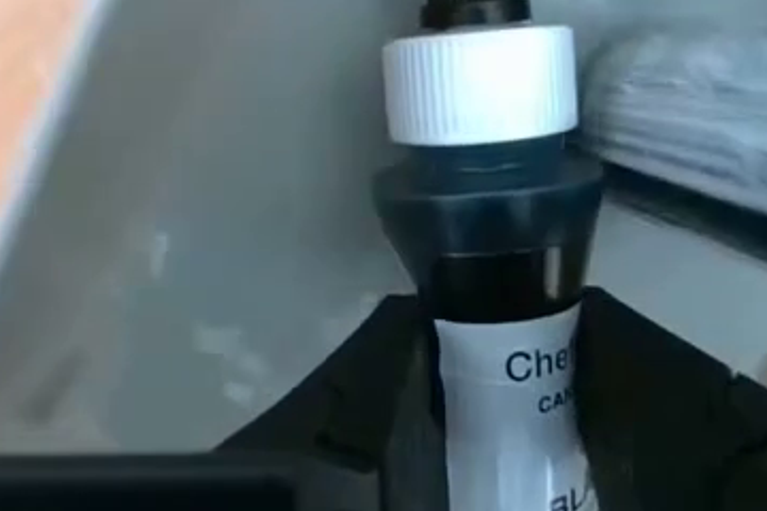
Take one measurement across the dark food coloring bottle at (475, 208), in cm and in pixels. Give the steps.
Actual size ≈ 2.9 cm
Opposite edges: (378, 211), (598, 205)
Size in pixels = √((598 - 378)² + (211 - 205)²) = 220 px
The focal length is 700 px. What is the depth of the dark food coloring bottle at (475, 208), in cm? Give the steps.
Depth = focal length × actual size / size in pixels = 700 × 2.9 / 220 = 9.2 cm
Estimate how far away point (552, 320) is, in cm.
9.1
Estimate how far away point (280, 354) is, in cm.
12.5
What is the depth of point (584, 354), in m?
0.092
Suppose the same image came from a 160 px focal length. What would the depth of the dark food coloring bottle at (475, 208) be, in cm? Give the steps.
Depth = focal length × actual size / size in pixels = 160 × 2.9 / 220 = 2.1 cm
